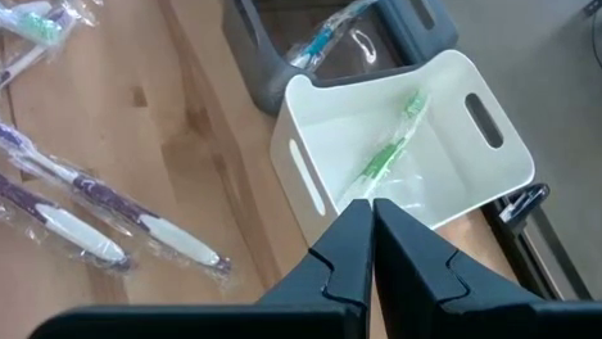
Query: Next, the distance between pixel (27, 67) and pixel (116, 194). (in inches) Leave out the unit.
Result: 4.7
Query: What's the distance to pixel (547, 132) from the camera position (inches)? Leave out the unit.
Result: 69.8
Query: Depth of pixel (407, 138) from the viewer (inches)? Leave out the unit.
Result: 15.3
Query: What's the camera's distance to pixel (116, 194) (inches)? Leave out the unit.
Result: 12.0
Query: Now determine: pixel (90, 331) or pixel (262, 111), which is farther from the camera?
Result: pixel (262, 111)
